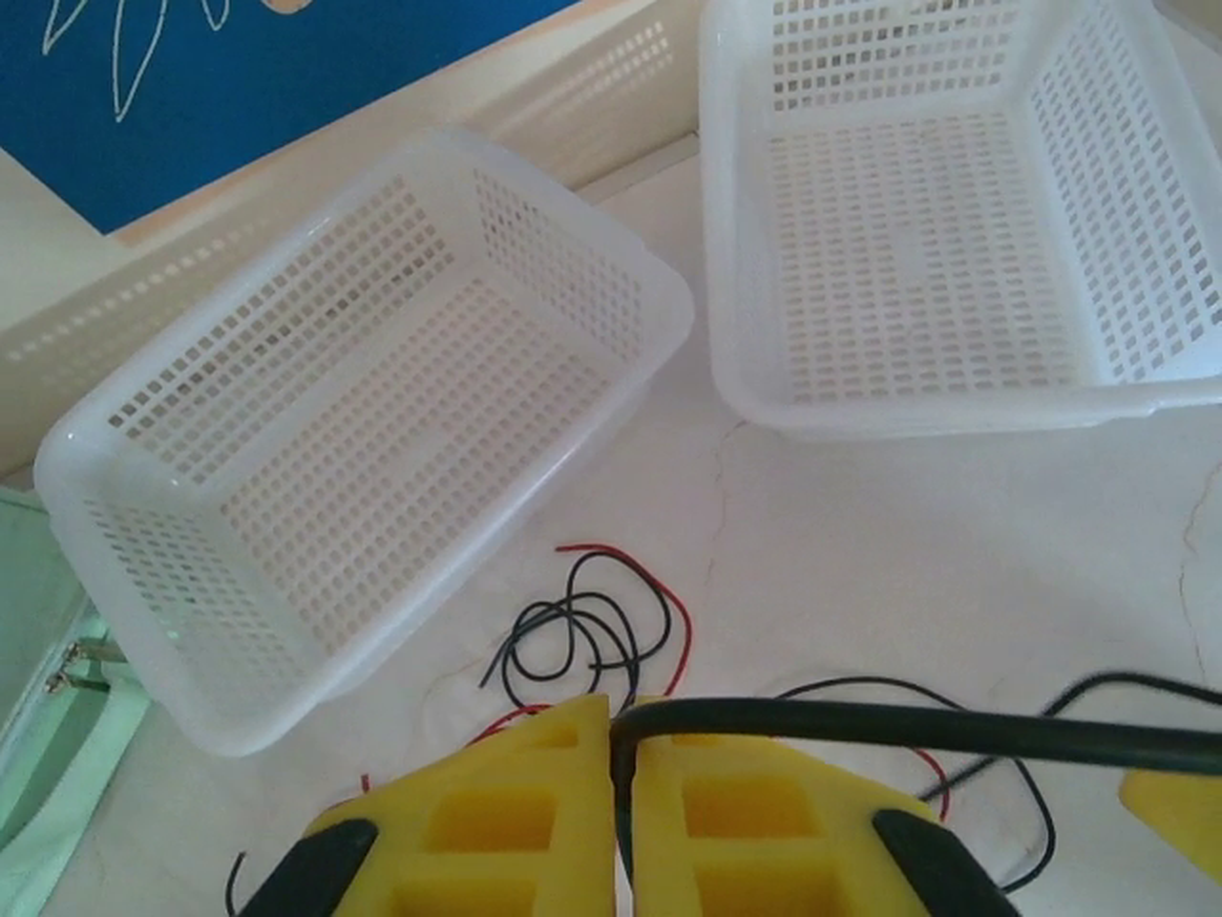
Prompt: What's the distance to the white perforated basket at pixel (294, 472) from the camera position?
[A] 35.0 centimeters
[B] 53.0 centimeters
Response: B

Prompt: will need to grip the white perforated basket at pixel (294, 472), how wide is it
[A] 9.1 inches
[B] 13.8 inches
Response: B

